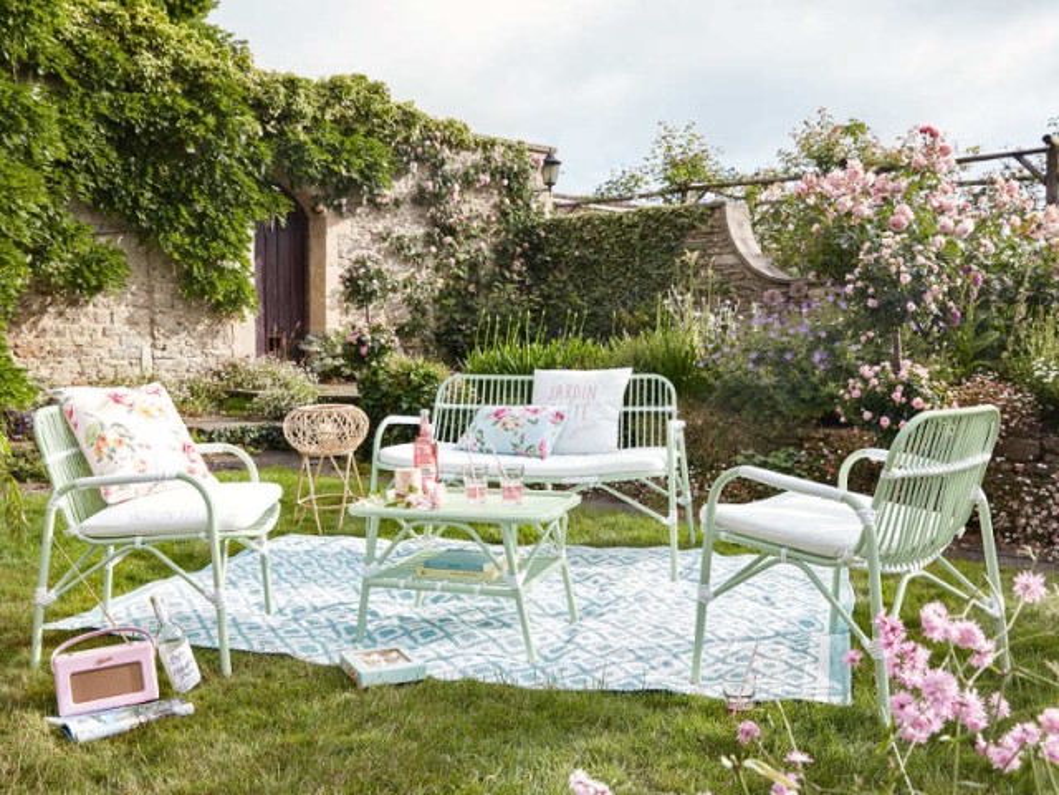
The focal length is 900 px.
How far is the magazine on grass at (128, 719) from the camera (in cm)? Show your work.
Opposite edges: (60, 730), (195, 710)
Real span ~ 35.6 cm
Span in pixels = sqrt((195 - 60)**2 + (730 - 710)**2) = 136 px
Depth = focal length * real span / span in pixels = 900 * 35.6 / 136 = 235.6 cm
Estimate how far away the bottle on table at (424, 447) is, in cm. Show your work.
Opposite edges: (421, 410), (426, 482)
Real span ~ 26.8 cm
Span in pixels = sqrt((426 - 421)**2 + (482 - 410)**2) = 72 px
Depth = focal length * real span / span in pixels = 900 * 26.8 / 72 = 335.0 cm
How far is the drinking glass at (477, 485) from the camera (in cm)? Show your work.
Opposite edges: (475, 464), (475, 502)
Real span ~ 13.4 cm
Span in pixels = 502 - 464 = 38 px
Depth = focal length * real span / span in pixels = 900 * 13.4 / 38 = 317.4 cm
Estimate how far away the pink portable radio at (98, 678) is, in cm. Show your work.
Opposite edges: (53, 676), (156, 661)
Real span ~ 28.4 cm
Span in pixels = sqrt((156 - 53)**2 + (676 - 661)**2) = 104 px
Depth = focal length * real span / span in pixels = 900 * 28.4 / 104 = 245.8 cm
